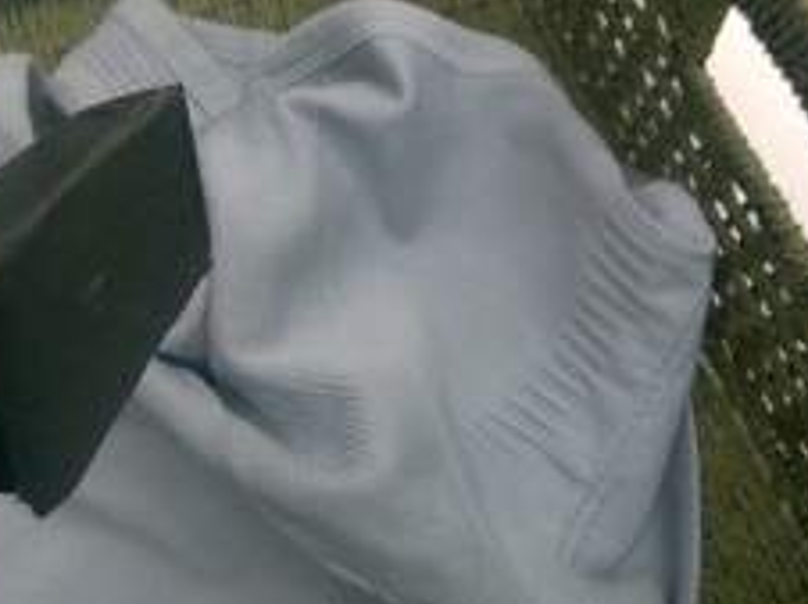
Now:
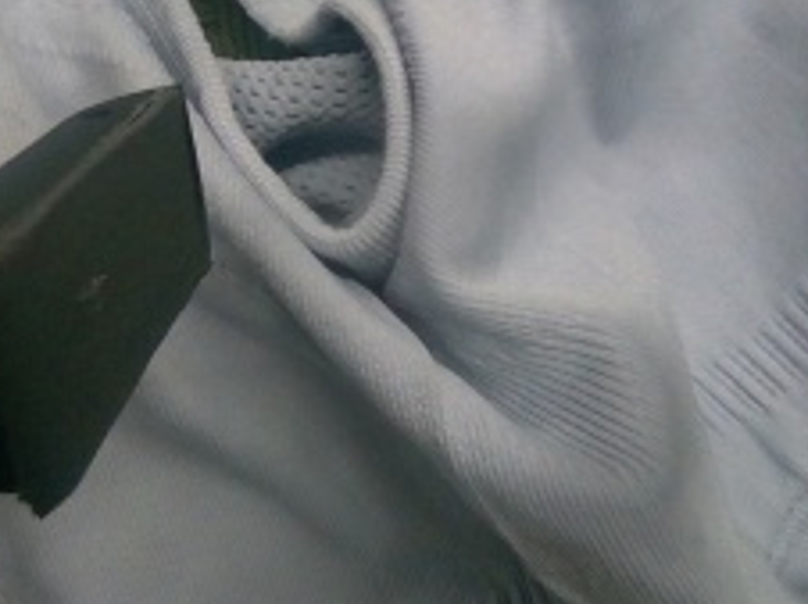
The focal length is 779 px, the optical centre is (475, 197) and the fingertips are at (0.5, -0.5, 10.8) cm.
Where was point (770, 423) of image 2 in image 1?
[556, 442]
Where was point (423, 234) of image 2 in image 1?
[220, 326]
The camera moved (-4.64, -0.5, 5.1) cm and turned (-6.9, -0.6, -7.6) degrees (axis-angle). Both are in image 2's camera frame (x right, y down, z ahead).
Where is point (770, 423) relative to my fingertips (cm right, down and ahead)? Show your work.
Match in image 1: (556, 442)
Lens distortion: small
Corrected for the turn = (556, 442) rotated by (6.9, 0.6, 7.6) degrees = (536, 351)
Shift in x = 536 - 770 = -234 px
Pixels from centre = 536 - 475 = 61 px
Depth = (focal length · move right - pixels from centre · move ahead) / shift = (779 · (-4.64) - 61 · 5.1) / (-234) = (-3614.56 - 311.1) / (-234) = -3925.66 / (-234) = 16.8 cm
Right of the camera = (x - centre x) · depth / focal length = (770 - 475) · 16.8 / 779 = 6.4 cm
Down from the camera = (y - centre y) · depth / focal length = (423 - 197) · 16.8 / 779 = 4.9 cm
Offset = (right, down, depth) - fingertips = (6.4, 4.9, 16.8) - (0.5, -0.5, 10.8) = (5.9, 5.4, 6.0) cm
Between the fingers? no
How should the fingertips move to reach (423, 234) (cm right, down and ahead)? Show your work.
Match in image 1: (220, 326)
Lens distortion: small
Corrected for the turn = (220, 326) rotated by (6.9, 0.6, 7.6) degrees = (223, 197)
Shift in x = 223 - 423 = -200 px
Pixels from centre = 223 - 475 = -252 px
Depth = (focal length · move right - pixels from centre · move ahead) / shift = (779 · (-4.64) - (-252) · 5.1) / (-200) = (-3614.56 - (-1285.2)) / (-200) = -2329.36 / (-200) = 11.6 cm
Right of the camera = (x - centre x) · depth / focal length = (423 - 475) · 11.6 / 779 = -0.8 cm
Down from the camera = (y - centre y) · depth / focal length = (234 - 197) · 11.6 / 779 = 0.6 cm
Offset = (right, down, depth) - fingertips = (-0.8, 0.6, 11.6) - (0.5, -0.5, 10.8) = (-1.3, 1.1, 0.8) cm
Between the fingers? maybe
